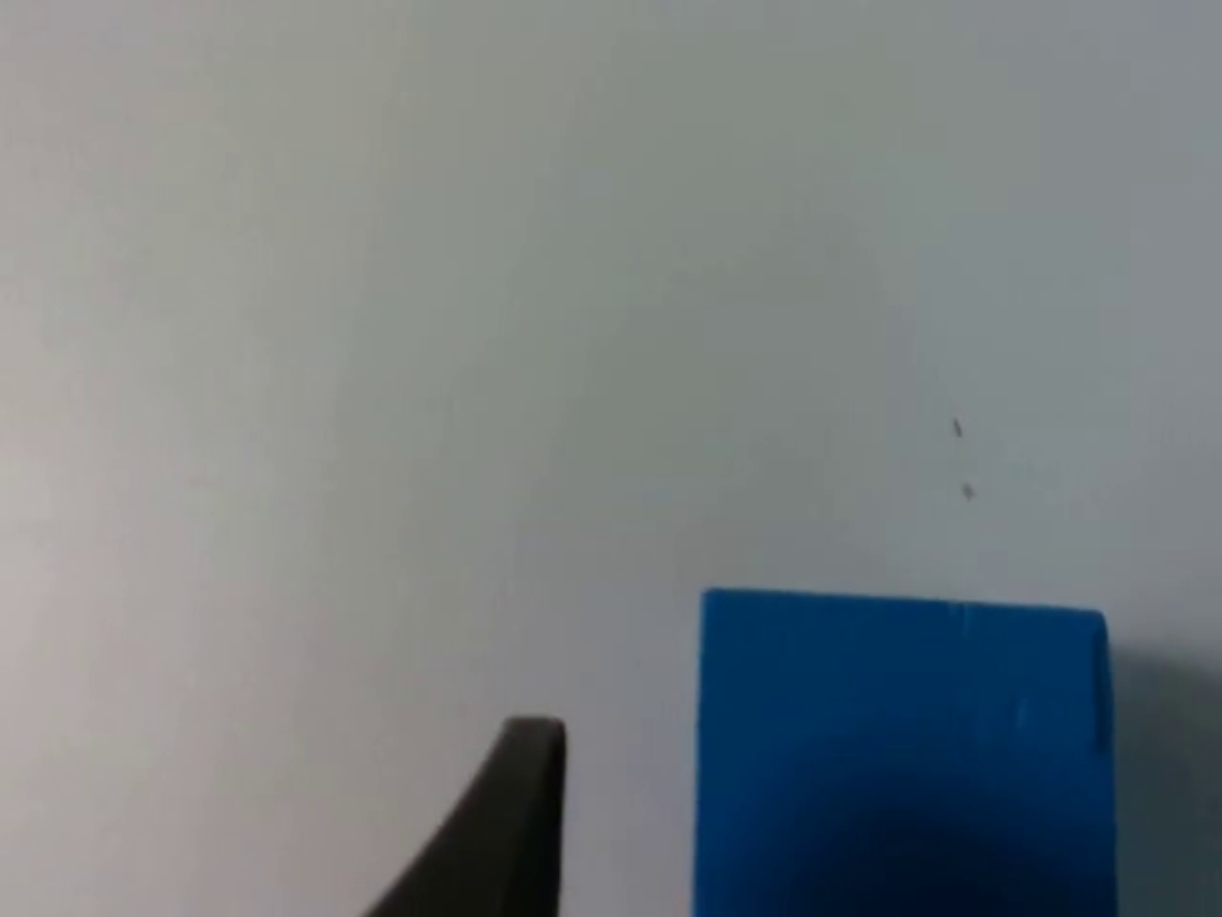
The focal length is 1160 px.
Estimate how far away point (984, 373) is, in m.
0.20
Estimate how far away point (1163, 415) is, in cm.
19.2
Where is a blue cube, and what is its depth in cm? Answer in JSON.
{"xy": [900, 755], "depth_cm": 13.7}
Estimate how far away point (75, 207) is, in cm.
23.0
